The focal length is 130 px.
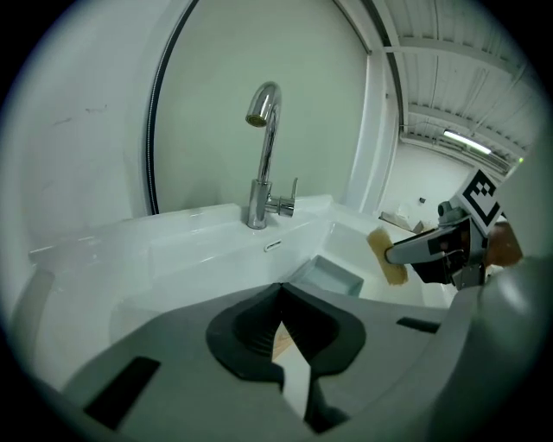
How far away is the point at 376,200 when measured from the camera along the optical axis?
1.961m

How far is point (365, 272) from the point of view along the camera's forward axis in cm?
37.8

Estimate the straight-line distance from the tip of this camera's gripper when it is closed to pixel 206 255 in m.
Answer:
0.153

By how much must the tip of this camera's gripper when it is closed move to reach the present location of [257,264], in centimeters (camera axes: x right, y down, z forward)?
(-5.0, 4.1, 15.8)

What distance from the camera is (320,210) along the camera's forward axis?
21.76 inches

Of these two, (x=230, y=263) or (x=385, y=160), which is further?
(x=385, y=160)

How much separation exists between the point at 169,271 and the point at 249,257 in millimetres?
141

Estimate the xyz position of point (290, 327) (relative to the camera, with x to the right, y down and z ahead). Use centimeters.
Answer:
(1.1, 8.8, 8.9)

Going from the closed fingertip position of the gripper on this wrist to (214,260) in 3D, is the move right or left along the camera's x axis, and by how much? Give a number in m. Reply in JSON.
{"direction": "left", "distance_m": 0.111}

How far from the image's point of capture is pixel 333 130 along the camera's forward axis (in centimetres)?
73.8

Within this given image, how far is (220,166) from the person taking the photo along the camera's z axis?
0.380 metres

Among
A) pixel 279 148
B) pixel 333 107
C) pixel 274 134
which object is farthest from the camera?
pixel 333 107

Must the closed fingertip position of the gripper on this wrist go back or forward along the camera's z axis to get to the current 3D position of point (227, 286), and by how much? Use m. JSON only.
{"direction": "forward", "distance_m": 0.114}

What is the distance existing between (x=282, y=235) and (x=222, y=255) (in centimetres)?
14.9

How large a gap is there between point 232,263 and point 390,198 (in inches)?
148.67

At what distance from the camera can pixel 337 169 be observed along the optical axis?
96.1 centimetres

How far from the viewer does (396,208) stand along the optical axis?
2.570 metres

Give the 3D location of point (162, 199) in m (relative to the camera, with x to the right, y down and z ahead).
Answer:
(-0.320, -0.058, 0.294)

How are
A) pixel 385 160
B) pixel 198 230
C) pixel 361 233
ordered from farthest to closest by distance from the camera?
1. pixel 385 160
2. pixel 361 233
3. pixel 198 230

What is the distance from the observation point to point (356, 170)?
4.029ft

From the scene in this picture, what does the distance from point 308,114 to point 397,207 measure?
3482mm

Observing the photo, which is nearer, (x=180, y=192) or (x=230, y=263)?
(x=230, y=263)

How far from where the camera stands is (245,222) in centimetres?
31.7

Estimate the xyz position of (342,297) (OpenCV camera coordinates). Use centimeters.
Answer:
(4.4, 5.2, 7.5)

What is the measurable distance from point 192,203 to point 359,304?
44.1 cm

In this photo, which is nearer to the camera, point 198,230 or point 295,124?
point 198,230

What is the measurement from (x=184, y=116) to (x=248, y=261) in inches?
16.06
